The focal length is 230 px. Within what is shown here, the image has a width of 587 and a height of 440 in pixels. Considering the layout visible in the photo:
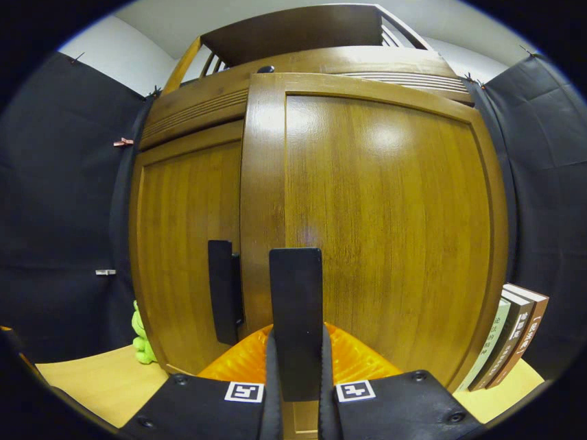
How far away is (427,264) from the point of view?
0.18 m

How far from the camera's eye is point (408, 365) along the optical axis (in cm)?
16.4

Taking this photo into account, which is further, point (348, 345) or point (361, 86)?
point (361, 86)

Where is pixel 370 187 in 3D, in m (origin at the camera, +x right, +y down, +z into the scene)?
(0.070, -0.034, 0.188)

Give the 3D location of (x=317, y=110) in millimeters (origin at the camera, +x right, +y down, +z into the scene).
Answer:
(23, -121, 189)

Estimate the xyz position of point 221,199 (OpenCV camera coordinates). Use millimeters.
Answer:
(-93, -30, 270)

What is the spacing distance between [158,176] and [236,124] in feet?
0.53

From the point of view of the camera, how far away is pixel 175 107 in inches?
12.68

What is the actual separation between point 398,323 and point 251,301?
0.14 meters

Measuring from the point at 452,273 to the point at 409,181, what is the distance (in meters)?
0.12

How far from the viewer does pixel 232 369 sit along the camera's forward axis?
0.260 ft

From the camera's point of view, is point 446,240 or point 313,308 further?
point 446,240

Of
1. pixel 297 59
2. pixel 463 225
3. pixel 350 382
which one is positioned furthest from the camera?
pixel 297 59

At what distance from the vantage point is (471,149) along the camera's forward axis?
0.599ft

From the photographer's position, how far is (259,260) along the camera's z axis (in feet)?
0.56

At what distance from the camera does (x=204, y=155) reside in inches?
11.22

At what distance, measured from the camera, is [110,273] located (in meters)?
0.66

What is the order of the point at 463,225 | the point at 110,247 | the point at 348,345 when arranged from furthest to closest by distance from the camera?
the point at 110,247, the point at 463,225, the point at 348,345

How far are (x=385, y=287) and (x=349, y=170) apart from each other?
12.5cm

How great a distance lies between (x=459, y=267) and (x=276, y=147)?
22.9 cm

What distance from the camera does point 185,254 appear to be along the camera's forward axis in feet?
0.92

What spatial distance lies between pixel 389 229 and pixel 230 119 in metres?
0.27

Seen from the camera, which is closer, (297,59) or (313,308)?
(313,308)
